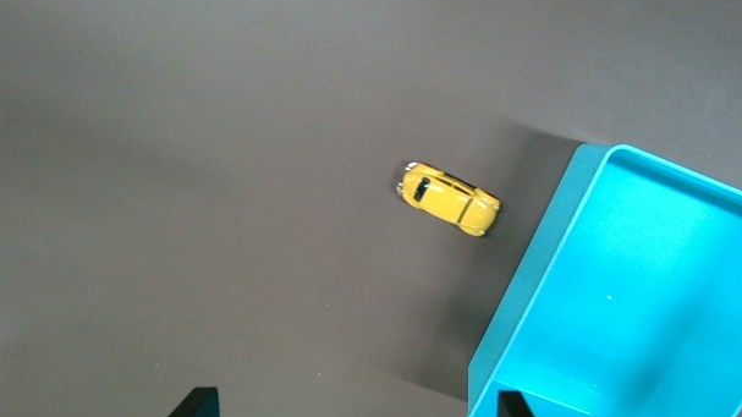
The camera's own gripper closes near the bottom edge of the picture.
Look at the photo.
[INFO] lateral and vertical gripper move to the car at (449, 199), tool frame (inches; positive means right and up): 2.8, 2.0
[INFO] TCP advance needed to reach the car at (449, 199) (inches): 13.2
